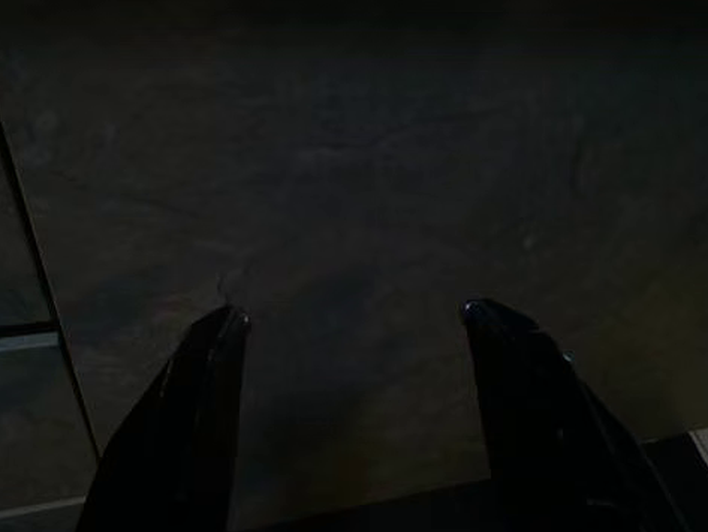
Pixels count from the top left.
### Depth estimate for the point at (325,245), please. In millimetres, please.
Close to 205 millimetres.

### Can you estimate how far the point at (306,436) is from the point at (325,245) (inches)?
Just about 5.8 inches.

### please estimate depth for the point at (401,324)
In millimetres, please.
Approximately 256 millimetres.

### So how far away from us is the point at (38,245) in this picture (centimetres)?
Around 17.3 centimetres.

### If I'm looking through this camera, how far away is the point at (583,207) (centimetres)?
Roughly 22.8 centimetres from the viewpoint.

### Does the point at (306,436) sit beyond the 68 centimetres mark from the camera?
nope

